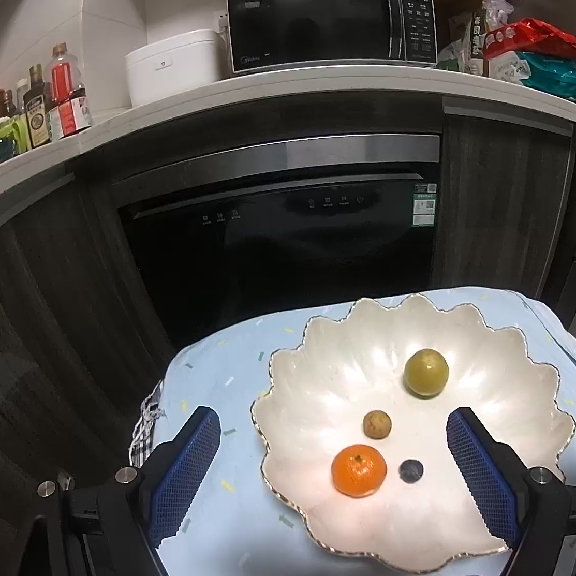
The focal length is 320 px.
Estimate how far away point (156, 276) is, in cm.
55.6
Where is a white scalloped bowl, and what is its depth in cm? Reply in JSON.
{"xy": [343, 372], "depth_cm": 33.7}
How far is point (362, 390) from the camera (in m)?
0.332
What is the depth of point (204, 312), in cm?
63.0
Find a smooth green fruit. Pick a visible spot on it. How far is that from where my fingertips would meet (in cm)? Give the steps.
Where the fingertips would meet: pixel (332, 406), depth: about 13.1 cm
Smooth green fruit: pixel (427, 370), depth: about 30.1 cm
Forward = object depth - fingertip depth = 30.1 - 13.1 = 17.0 cm
Right of the fingertips: about 9.4 cm
Down from the fingertips: about 1.1 cm
Straight-line distance = sqrt(forward^2 + right^2 + down^2) = sqrt(17.0^2 + 9.4^2 + 1.1^2) = 19.5 cm
